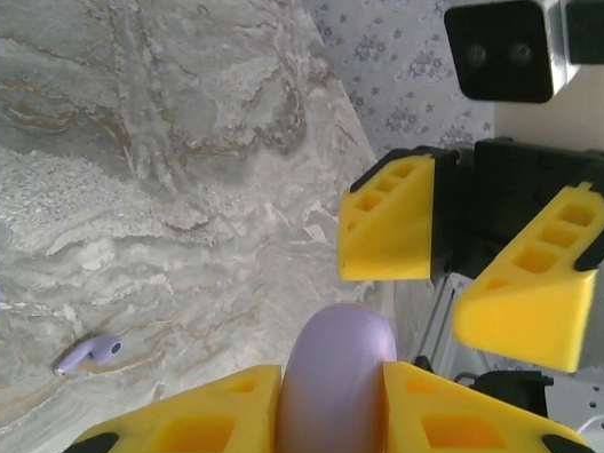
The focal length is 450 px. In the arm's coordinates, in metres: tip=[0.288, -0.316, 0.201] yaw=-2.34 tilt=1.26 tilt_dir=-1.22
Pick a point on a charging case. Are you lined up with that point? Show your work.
Charging case: pixel (335, 391)
Going straight down, the gripper lands at: (327, 389)
Offset right in the image ~ -0.009 m
Offset up in the image ~ -0.003 m
Image right, in the arm's axes = (cos(yaw), sin(yaw)) = (cos(-2.34), sin(-2.34)) = (-0.696, -0.718)
Image up, in the arm's axes = (-sin(yaw), cos(yaw)) = (0.718, -0.696)
Move = offset right * image right + offset up * image up = -0.009 * (-0.696, -0.718) + (-0.003) * (0.718, -0.696) = (0.004, 0.009) m
Goal = tip + move = (0.288, -0.316) + (0.004, 0.009) = (0.292, -0.307) m
Distance to move = sqrt(0.004**2 + 0.009**2) = 0.010 m
Lined up (within 0.02 m)? 0.010 < 0.02, so yes
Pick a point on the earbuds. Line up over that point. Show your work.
Earbuds: pixel (89, 350)
Going straight down, the gripper lands at: (327, 389)
Offset right in the image ~ 0.034 m, after correcting for the viewing angle (in raw pixels, the point is left of the landing spot)
Offset up in the image ~ 0.050 m
Image right, in the arm's axes = (cos(yaw), sin(yaw)) = (cos(-2.34), sin(-2.34)) = (-0.696, -0.718)
Image up, in the arm's axes = (-sin(yaw), cos(yaw)) = (0.718, -0.696)
Move = offset right * image right + offset up * image up = 0.034 * (-0.696, -0.718) + 0.050 * (0.718, -0.696) = (0.012, -0.059) m
Goal = tip + move = (0.288, -0.316) + (0.012, -0.059) = (0.300, -0.375) m
Distance to move = sqrt(0.012**2 + (-0.059)**2) = 0.060 m
Lined up before moving (within 0.02 m)? 0.060 >= 0.02, so no
